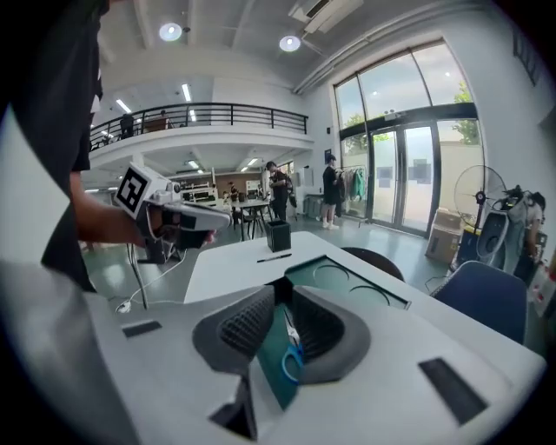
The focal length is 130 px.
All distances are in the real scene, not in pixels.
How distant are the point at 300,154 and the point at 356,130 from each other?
2419mm

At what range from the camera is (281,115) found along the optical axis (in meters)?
3.771

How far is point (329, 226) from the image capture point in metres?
3.036

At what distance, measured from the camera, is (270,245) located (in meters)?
0.572

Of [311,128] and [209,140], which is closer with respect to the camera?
[209,140]

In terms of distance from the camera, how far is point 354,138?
3114 mm

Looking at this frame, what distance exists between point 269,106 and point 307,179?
2864mm

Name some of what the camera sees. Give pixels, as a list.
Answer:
- scissors [293, 342]

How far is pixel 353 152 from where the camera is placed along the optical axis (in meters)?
3.293

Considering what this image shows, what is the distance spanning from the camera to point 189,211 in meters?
0.177

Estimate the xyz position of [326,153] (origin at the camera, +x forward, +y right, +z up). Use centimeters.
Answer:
(378.1, 138.7, 212.1)

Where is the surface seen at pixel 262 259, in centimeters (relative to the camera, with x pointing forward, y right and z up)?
(50.7, -7.8, -15.6)

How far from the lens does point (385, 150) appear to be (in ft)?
8.156

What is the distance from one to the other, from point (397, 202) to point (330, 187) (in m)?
1.689

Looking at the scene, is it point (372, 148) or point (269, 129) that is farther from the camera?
point (269, 129)

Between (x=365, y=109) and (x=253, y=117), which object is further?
(x=253, y=117)

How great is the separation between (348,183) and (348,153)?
1183mm

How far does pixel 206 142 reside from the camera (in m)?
2.842
